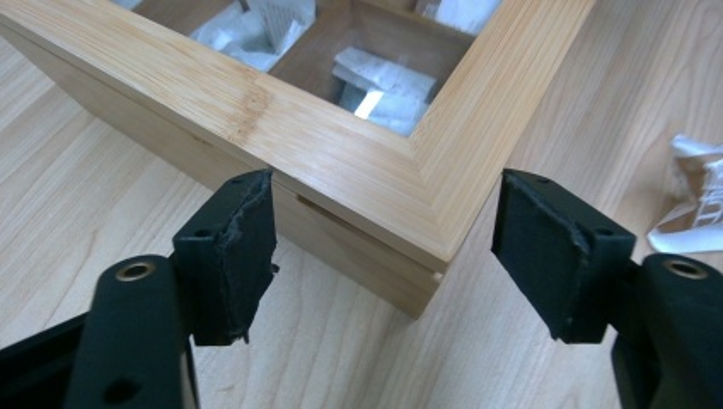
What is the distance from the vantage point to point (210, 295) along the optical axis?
3.01 inches

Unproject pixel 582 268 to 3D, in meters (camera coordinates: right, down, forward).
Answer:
(0.040, 0.012, 0.067)

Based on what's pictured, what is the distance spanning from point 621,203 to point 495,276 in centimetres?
7.4

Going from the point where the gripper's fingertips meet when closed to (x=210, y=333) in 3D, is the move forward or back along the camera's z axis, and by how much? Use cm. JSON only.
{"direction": "back", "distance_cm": 3.1}

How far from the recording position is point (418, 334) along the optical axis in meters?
0.159

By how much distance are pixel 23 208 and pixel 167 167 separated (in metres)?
0.079

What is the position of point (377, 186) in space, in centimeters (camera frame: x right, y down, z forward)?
(0.4, -0.5, 9.4)

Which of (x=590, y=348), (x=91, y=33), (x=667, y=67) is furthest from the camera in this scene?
(x=667, y=67)

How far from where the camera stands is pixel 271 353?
16.0 cm

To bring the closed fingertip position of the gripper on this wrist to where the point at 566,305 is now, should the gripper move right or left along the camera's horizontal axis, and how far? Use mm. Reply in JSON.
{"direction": "right", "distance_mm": 30}

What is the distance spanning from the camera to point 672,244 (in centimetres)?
16.5

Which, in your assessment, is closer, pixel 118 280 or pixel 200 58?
pixel 118 280

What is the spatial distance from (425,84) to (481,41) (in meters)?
0.039

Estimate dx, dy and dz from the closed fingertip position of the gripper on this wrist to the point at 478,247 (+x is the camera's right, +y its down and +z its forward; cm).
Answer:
(4.5, 1.8, 6.2)

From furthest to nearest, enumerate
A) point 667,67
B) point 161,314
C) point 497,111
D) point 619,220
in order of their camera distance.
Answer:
point 667,67 > point 619,220 > point 497,111 > point 161,314

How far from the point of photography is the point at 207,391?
15.5cm

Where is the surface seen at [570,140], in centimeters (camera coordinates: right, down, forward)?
(11.0, -3.4, 19.4)

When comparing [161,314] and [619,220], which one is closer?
[161,314]

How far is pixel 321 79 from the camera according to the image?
5.87 inches

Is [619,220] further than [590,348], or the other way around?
[619,220]

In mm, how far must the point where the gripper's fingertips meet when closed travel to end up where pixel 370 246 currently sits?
13

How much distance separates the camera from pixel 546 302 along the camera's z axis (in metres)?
0.080

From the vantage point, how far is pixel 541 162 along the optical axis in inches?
7.46

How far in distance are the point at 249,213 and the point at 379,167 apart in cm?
3.4

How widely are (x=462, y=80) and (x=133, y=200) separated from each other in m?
0.178

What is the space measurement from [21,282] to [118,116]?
0.095 m

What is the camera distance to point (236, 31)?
170mm
